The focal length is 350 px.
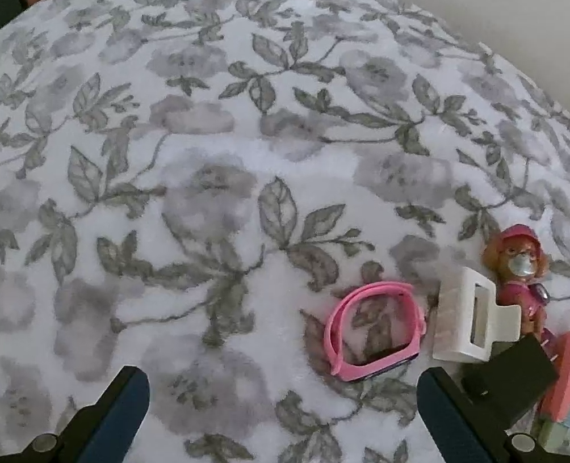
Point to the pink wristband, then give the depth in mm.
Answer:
[371,330], 194 mm

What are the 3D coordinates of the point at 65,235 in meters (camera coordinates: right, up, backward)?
(-0.148, 0.002, -0.203)

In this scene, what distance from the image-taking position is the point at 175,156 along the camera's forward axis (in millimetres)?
228

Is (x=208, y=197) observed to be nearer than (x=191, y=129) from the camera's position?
Yes

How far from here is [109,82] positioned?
26.6 centimetres

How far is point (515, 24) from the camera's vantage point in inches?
12.37

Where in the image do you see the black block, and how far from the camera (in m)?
[512, 378], 0.155 m

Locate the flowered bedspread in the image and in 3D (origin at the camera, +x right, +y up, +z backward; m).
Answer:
[180, 202], at (-0.066, 0.019, -0.217)

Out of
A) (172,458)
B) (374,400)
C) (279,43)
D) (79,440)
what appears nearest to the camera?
(79,440)

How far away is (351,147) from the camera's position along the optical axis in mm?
233

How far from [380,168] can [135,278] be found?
17.3 centimetres

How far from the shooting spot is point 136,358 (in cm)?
17.6

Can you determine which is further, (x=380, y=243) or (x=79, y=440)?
(x=380, y=243)

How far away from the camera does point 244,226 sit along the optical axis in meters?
0.21

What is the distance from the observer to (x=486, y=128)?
274mm

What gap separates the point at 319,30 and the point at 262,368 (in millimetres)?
313

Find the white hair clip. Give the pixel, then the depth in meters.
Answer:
(467, 319), 0.172 meters

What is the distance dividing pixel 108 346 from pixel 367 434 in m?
0.16

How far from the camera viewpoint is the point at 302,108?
0.854 feet

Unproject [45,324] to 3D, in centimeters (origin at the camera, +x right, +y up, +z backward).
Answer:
(-15.2, -5.4, -17.8)

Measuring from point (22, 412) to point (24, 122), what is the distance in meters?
0.25
